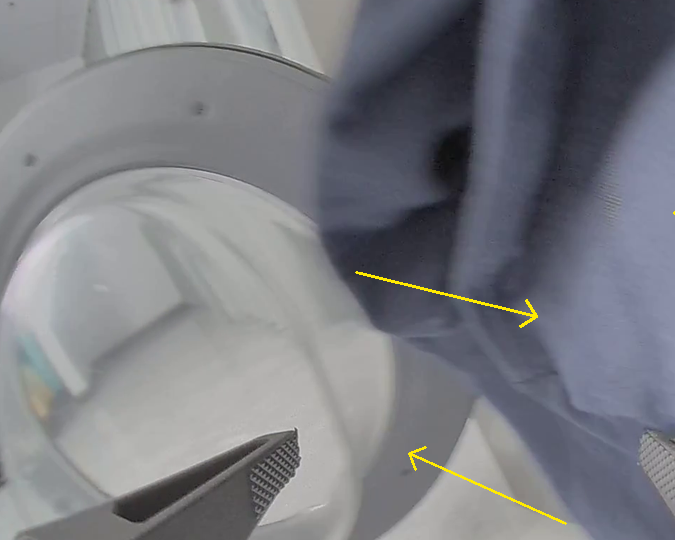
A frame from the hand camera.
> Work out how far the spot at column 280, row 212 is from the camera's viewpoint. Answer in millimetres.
Roughly 237 millimeters from the viewpoint.
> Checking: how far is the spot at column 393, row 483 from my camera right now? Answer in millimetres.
286 millimeters.
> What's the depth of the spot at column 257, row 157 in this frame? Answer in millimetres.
Around 229 millimeters.
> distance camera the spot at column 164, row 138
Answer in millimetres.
Close to 226 millimeters.
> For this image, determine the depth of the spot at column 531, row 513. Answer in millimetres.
Roughly 444 millimeters.
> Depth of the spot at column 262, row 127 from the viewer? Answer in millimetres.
About 224 millimeters.
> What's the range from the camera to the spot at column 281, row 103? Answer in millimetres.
Roughly 221 millimeters.
